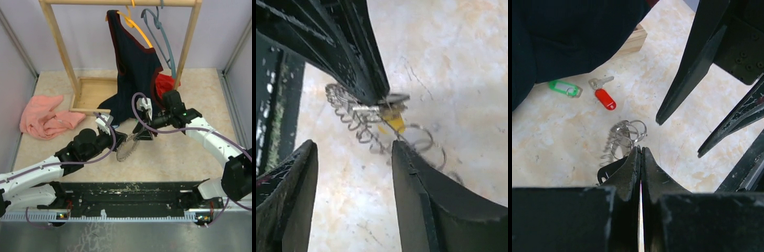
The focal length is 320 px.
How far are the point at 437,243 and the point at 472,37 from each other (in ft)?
1.153

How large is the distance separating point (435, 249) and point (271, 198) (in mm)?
42

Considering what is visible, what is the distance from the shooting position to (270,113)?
399mm

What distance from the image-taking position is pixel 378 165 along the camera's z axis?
35.0cm

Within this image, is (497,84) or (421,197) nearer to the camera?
(421,197)

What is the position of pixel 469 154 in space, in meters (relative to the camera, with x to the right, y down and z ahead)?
(0.090, 0.029, 0.337)

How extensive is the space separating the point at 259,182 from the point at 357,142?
269mm

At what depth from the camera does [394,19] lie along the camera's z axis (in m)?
0.405

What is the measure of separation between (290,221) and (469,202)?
0.148 ft

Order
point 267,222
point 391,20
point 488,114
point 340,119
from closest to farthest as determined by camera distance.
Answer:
point 267,222 < point 488,114 < point 340,119 < point 391,20

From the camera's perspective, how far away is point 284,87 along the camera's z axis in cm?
41.4

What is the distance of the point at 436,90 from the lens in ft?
1.196

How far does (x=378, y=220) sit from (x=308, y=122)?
14.0cm

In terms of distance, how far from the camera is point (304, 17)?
148mm

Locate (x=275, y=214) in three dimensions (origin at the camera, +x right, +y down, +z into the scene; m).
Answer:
(-0.025, 0.021, 0.074)

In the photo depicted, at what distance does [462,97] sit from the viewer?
1.169 ft

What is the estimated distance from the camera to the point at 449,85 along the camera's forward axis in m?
0.363

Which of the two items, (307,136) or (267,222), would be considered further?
(307,136)

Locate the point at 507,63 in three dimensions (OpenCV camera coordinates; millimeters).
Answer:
(140, -70, 359)

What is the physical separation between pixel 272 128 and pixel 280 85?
60mm

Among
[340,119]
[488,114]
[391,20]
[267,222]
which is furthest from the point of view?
[391,20]

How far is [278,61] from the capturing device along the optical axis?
1.374 feet

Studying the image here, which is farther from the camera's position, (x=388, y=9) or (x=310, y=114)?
(x=388, y=9)
